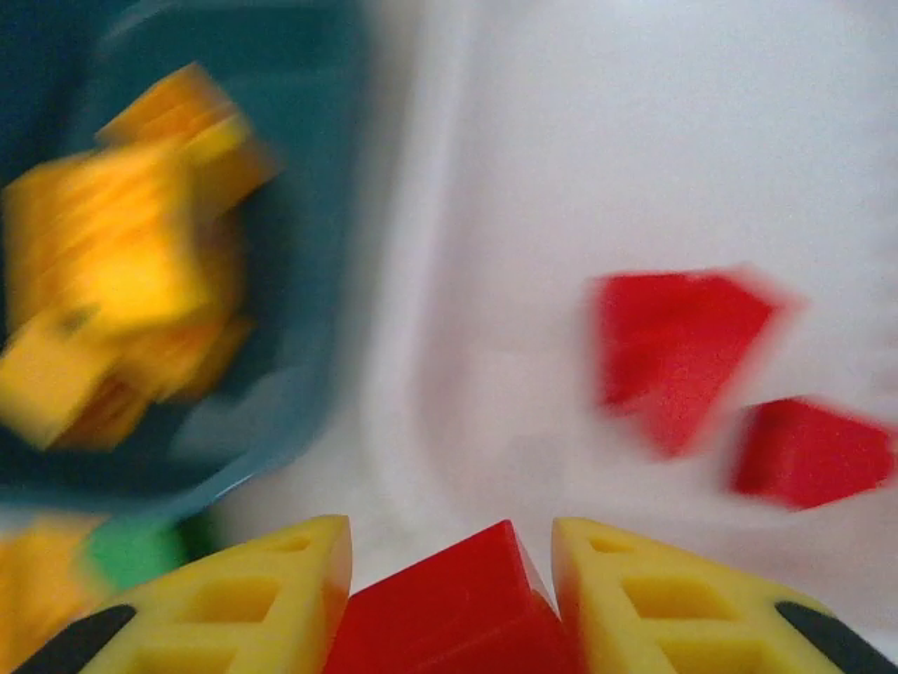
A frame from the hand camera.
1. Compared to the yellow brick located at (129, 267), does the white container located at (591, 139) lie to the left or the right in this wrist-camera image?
right
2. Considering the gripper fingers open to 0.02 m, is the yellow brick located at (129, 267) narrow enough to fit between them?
No.
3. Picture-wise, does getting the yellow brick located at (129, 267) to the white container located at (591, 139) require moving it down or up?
up
